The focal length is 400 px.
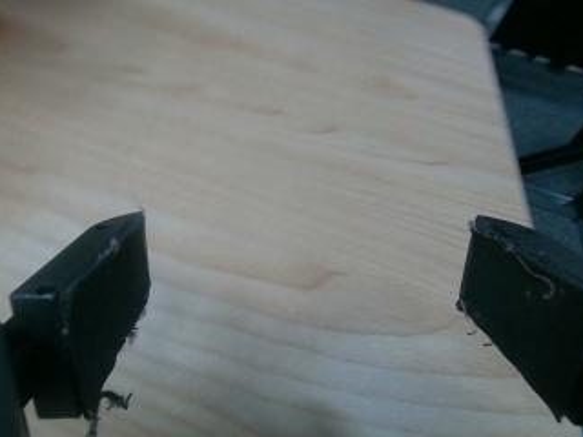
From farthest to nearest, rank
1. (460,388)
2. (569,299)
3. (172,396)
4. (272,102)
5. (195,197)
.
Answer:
(272,102) → (195,197) → (460,388) → (172,396) → (569,299)

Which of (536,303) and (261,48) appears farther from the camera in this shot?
(261,48)

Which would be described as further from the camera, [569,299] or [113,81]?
[113,81]

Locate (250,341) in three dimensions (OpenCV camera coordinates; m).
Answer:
(-0.014, 0.042, 0.136)

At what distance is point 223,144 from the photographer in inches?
7.85

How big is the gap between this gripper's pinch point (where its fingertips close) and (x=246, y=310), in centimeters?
4.5

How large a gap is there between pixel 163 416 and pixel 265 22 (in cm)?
28.0

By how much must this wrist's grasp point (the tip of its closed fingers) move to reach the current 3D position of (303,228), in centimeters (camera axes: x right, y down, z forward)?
(0.4, -0.2, 6.2)

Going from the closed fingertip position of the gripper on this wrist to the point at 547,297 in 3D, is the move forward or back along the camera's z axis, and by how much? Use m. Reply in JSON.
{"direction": "back", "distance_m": 0.038}

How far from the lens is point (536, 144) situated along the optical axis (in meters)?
1.511

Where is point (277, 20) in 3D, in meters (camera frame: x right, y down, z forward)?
(-0.011, -0.154, 0.307)

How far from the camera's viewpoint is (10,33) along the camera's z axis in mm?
225

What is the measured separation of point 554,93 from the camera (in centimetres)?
183.1

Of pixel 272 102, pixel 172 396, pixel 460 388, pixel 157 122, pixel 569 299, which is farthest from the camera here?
pixel 272 102

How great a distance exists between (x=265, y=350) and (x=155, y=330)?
0.124 ft

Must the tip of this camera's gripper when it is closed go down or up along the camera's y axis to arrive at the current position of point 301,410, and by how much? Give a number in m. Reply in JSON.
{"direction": "down", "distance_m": 0.054}

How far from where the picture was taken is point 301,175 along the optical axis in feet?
0.647

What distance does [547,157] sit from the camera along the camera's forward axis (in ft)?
3.810

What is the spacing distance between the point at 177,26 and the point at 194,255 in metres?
0.193

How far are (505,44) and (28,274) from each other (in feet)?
7.441

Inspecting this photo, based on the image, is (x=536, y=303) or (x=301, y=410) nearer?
(x=536, y=303)

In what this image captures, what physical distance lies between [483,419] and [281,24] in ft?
0.933

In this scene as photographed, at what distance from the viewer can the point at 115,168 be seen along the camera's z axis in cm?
17.3

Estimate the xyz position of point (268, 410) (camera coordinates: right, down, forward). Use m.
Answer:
(-0.007, 0.060, 0.123)

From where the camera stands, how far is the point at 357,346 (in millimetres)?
144

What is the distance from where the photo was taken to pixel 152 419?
11.4cm
